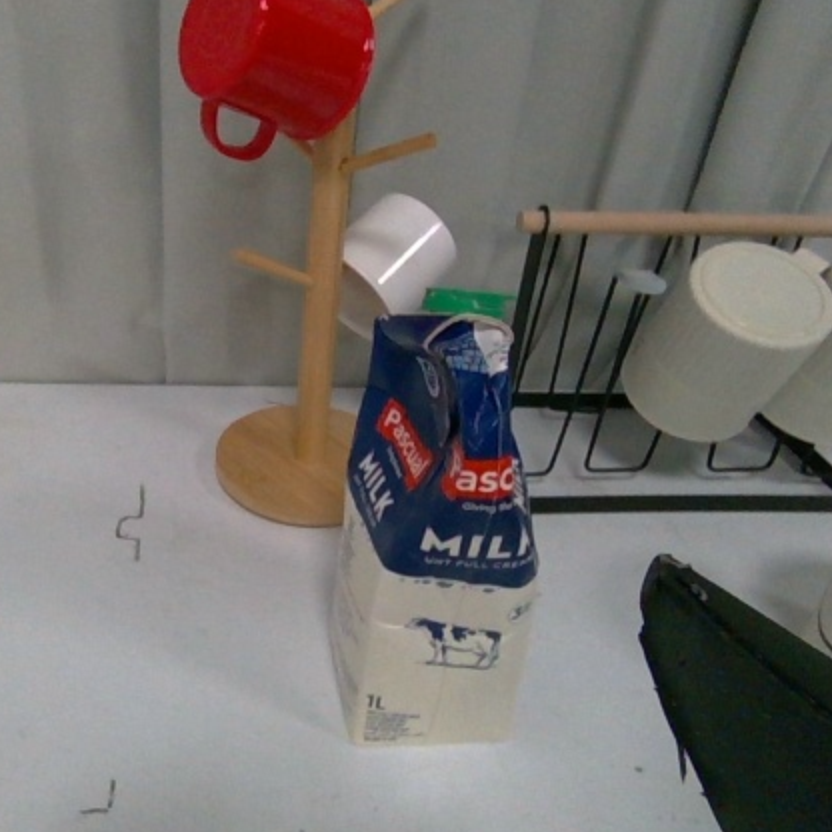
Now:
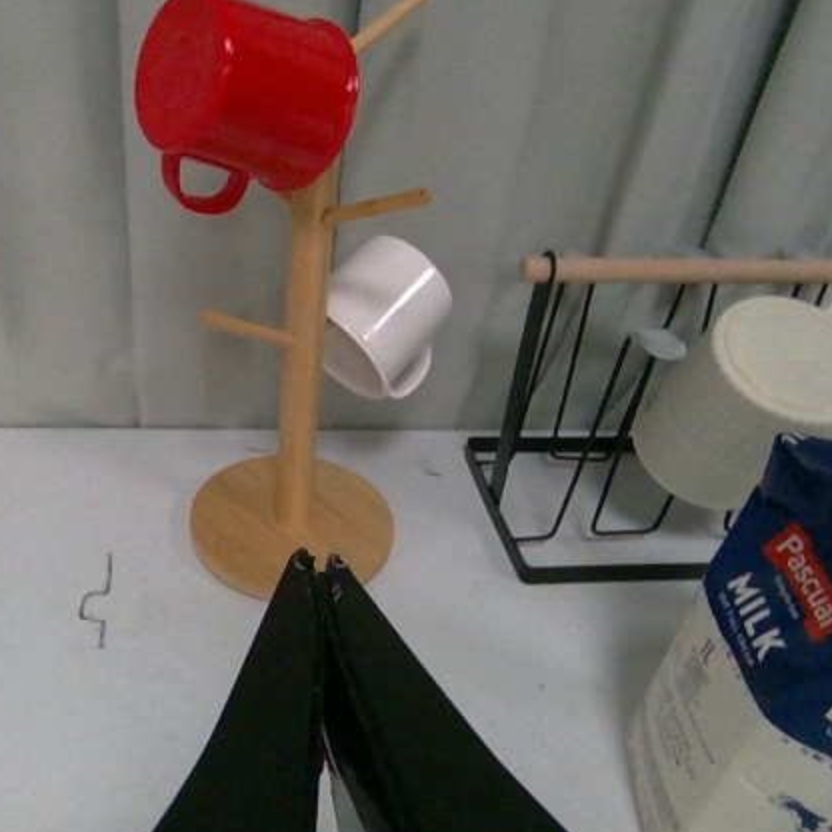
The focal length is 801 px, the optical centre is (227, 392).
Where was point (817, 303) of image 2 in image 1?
[790, 251]
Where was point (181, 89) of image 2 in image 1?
[220, 43]
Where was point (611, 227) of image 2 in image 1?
[601, 190]
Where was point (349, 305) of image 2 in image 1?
[363, 252]
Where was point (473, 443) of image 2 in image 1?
hidden
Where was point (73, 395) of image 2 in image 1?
[105, 349]
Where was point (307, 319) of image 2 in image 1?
[325, 260]
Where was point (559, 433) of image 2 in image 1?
[555, 388]
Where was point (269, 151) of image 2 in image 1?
[295, 99]
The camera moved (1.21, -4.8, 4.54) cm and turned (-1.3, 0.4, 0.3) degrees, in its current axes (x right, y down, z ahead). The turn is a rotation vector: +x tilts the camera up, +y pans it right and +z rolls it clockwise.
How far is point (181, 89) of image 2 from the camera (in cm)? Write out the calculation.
Same point in image 1: (220, 43)
Lens distortion: small
Without the rotation = (220, 43) rotated by (1.3, -0.4, -0.3) degrees = (212, 21)
Disparity in y = 21 - 89 = -68 px
Pixels from centre = 21 - 392 = -371 px
Depth = (focal length * move down - pixels from centre * move ahead) / disparity = (801 * (-4.8) - (-371) * 4.54) / (-68) = (-3844.8 - (-1684.34)) / (-68) = -2160.46 / (-68) = 31.8 cm
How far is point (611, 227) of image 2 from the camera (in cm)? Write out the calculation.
Same point in image 1: (601, 190)
Lens distortion: small
Without the rotation = (601, 190) rotated by (1.3, -0.4, -0.3) degrees = (595, 169)
Disparity in y = 169 - 227 = -58 px
Pixels from centre = 169 - 392 = -223 px
Depth = (focal length * move down - pixels from centre * move ahead) / disparity = (801 * (-4.8) - (-223) * 4.54) / (-58) = (-3844.8 - (-1012.42)) / (-58) = -2832.38 / (-58) = 48.8 cm
